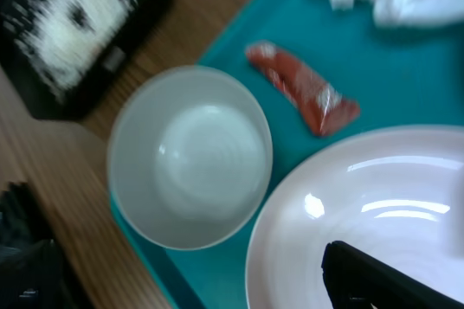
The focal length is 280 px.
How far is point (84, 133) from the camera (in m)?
0.298
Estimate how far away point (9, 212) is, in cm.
30.2
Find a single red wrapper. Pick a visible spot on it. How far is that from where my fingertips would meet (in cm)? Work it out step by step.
Where the fingertips would meet: at (190, 255), depth ≈ 9.5 cm
Single red wrapper: at (302, 88), depth ≈ 19.3 cm
Forward = object depth - fingertip depth = 19.3 - 9.5 = 9.8 cm
Right of the fingertips ≈ 7.7 cm
Down from the fingertips ≈ -7.8 cm
Straight-line distance = √(forward² + right² + down²) = √(9.8² + 7.7² + (-7.8)²) = 14.7 cm
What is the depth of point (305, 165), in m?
0.180
